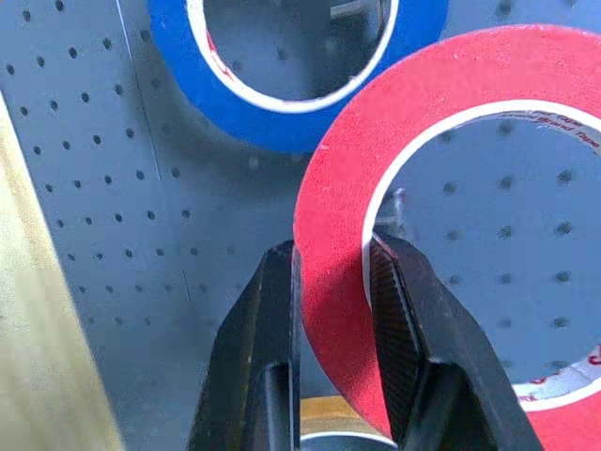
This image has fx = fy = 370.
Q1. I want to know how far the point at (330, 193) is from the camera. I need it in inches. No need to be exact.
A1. ~4 in

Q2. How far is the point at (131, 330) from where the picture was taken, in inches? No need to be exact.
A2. ~11 in

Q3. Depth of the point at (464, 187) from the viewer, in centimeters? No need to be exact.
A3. ~18 cm

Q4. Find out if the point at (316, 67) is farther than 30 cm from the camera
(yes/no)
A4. No

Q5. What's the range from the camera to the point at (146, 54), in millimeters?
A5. ~204 mm

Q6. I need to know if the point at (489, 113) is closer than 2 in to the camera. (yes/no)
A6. No

